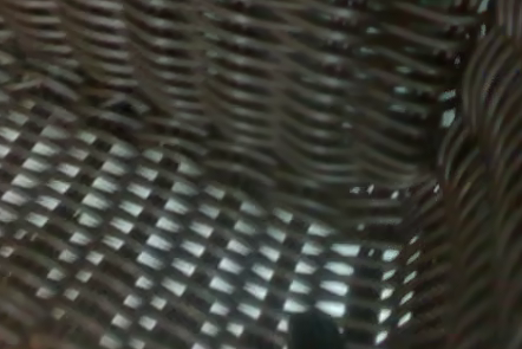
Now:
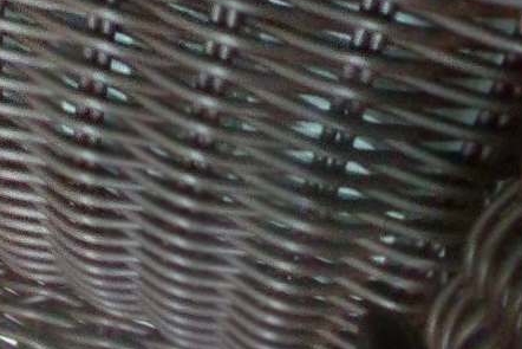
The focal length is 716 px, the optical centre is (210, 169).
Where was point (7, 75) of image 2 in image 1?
out of view
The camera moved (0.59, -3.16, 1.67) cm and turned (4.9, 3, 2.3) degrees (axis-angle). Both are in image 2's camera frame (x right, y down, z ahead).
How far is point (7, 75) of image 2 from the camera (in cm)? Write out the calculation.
In image 1: out of view, so can't triangulate
Depth by eye ≈ 19.4 cm
